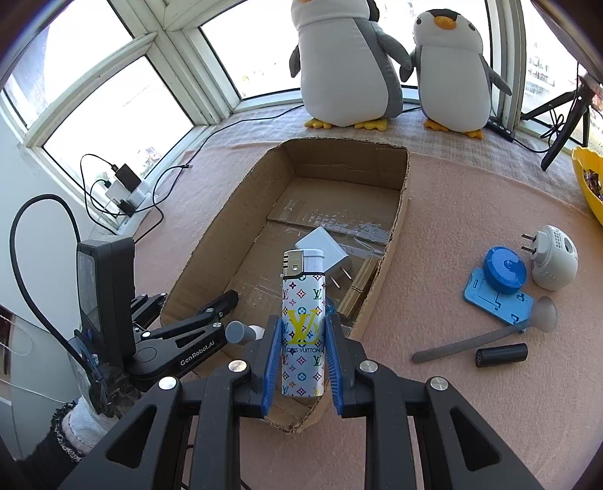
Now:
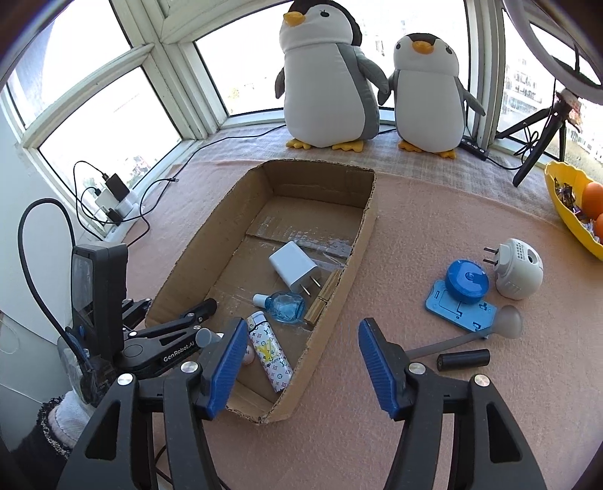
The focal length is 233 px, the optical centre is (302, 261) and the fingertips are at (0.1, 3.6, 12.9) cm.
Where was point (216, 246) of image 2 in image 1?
[236, 233]
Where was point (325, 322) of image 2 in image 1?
[365, 313]
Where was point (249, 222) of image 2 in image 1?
[271, 206]
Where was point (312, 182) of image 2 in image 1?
[338, 161]
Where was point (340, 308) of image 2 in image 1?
[376, 298]
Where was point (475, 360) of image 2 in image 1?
[513, 355]
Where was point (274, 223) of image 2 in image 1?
[298, 206]
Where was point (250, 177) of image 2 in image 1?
[269, 158]
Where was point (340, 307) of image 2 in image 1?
[376, 298]
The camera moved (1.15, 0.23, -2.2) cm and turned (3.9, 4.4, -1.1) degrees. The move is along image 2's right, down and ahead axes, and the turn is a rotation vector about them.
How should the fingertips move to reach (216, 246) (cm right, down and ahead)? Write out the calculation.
Same point in image 1: (236, 233)
Lens distortion: small
Without the rotation = (236, 233) rotated by (-3.9, -4.4, 1.1) degrees = (217, 247)
Parallax in x = 217 - 216 = 1 px, too small to triangulate
Estimated depth ≈ 27.3 cm
Right of the camera ≈ -10.6 cm
Down from the camera ≈ -1.8 cm
Offset = (right, down, depth) - fingertips = (-10.6, -1.8, 27.3) - (0.1, 3.6, 12.9) = (-10.7, -5.4, 14.4) cm
If I closed now, would that point be between the fingertips? no
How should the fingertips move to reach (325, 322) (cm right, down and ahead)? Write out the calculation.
Same point in image 1: (365, 313)
Lens distortion: small
Without the rotation = (365, 313) rotated by (-3.9, -4.4, 1.1) degrees = (346, 330)
Parallax in x = 346 - 325 = 21 px
Pixels from centre = 346 - 302 = 44 px
Depth = (focal length · move right - pixels from centre · move ahead) / parallax = (233 · 1.15 - 44 · (-2.2)) / 21 = (267.95 - (-96.8)) / 21 = 364.75 / 21 = 17.4 cm
Right of the camera = (x - centre x) · depth / focal length = (325 - 302) · 17.4 / 233 = 1.7 cm
Down from the camera = (y - centre y) · depth / focal length = (322 - 261) · 17.4 / 233 = 4.6 cm
Offset = (right, down, depth) - fingertips = (1.7, 4.6, 17.4) - (0.1, 3.6, 12.9) = (1.6, 1.0, 4.5) cm
If I closed now, would that point be between the fingertips? no
